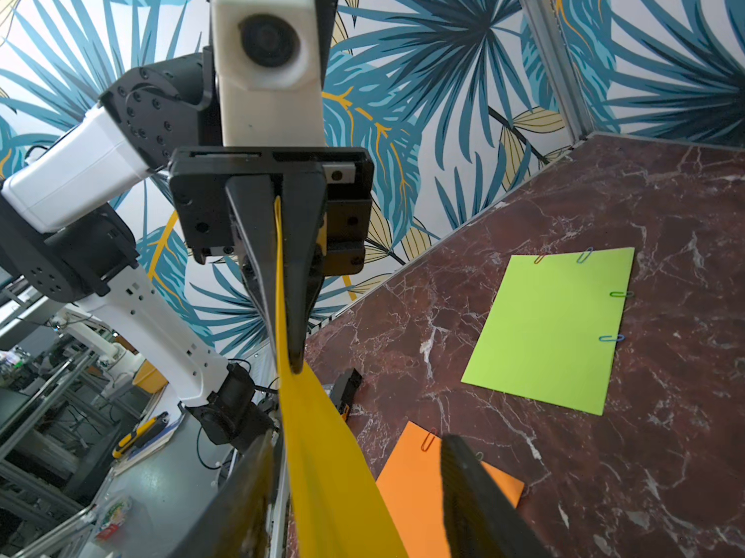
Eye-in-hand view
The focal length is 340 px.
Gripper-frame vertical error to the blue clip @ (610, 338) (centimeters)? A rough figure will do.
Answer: down 13 centimeters
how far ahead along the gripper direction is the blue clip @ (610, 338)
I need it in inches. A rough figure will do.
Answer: 9 inches
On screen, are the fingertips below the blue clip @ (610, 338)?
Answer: yes
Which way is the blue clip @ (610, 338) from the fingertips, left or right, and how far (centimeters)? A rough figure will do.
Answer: right 26 centimeters
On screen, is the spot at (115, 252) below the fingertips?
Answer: no
